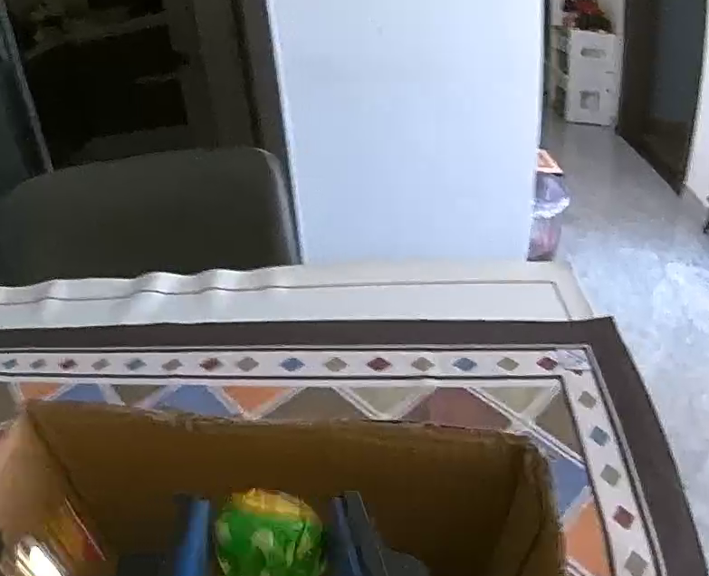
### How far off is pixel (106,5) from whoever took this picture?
293.2 cm

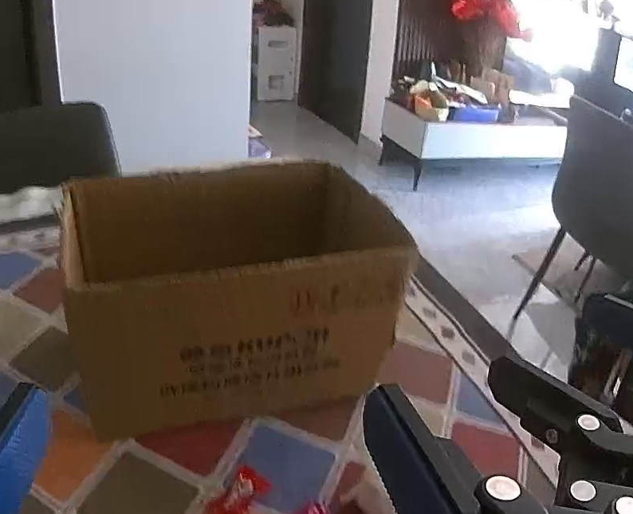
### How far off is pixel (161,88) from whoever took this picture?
136.7 cm

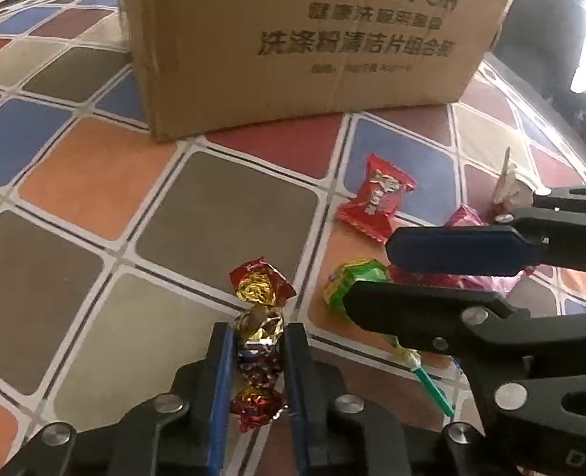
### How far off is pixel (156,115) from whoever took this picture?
15.9 cm

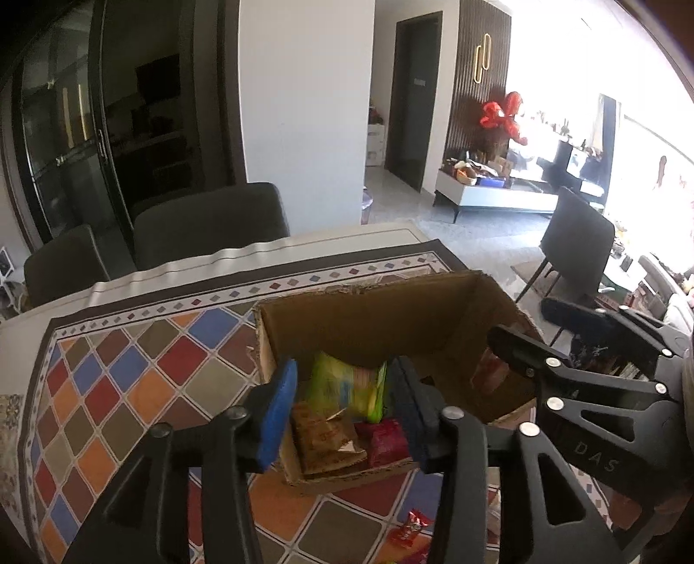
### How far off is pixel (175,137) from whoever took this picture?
208.9 cm

